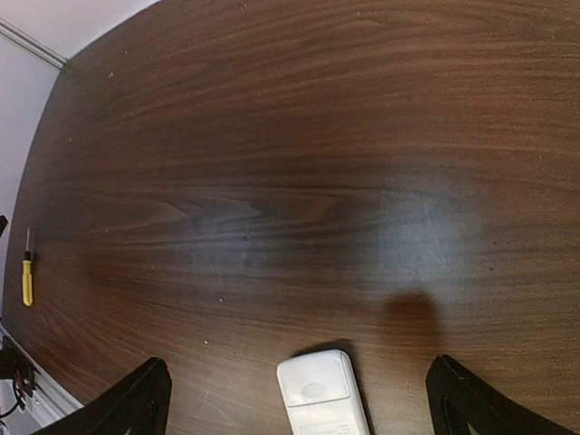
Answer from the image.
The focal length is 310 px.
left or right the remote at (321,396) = right
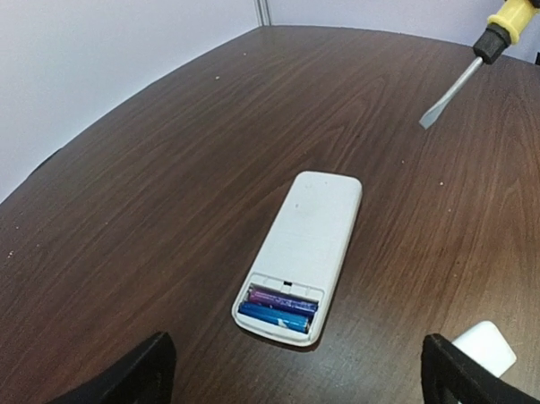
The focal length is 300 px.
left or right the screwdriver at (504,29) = right
